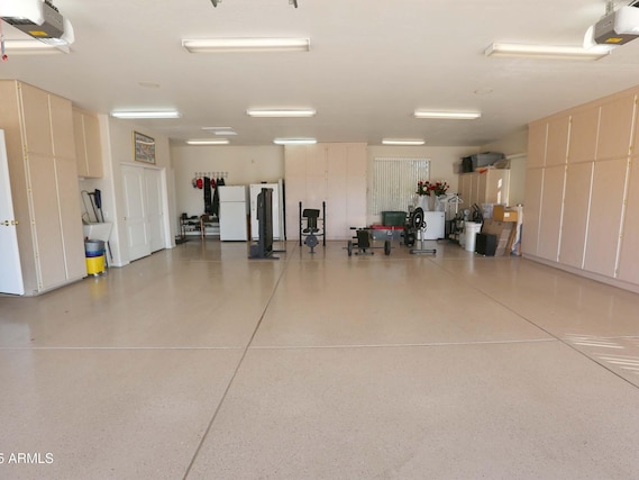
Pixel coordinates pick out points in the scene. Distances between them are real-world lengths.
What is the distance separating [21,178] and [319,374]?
4968mm

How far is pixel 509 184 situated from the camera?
8.53 metres

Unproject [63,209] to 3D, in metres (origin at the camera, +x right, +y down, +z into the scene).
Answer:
(-3.99, -0.48, 5.28)

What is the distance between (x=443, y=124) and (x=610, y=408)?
624cm

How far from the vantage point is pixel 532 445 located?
1778 mm

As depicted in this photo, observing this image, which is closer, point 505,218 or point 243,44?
point 243,44

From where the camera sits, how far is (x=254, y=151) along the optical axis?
10.5 metres

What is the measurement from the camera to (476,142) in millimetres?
9496

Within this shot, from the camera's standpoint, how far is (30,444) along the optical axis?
1915mm

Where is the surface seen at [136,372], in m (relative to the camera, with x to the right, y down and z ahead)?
(-1.45, 1.05, 2.66)

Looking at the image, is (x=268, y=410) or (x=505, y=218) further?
(x=505, y=218)

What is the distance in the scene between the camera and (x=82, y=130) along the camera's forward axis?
600cm

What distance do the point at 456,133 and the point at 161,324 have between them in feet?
25.4

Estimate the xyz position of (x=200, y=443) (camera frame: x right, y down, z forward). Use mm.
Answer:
(-670, 1149, 1877)

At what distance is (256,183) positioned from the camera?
1040cm

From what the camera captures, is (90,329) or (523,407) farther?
(90,329)

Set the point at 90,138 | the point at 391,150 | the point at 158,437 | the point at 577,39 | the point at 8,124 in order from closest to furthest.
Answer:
the point at 158,437, the point at 577,39, the point at 8,124, the point at 90,138, the point at 391,150

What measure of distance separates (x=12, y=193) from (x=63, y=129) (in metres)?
1.28

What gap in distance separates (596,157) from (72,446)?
23.6 feet

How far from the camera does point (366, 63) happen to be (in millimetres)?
3806

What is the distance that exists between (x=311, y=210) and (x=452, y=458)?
690 centimetres

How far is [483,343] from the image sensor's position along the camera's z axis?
303 centimetres

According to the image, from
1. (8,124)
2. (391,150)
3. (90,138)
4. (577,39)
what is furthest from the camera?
(391,150)
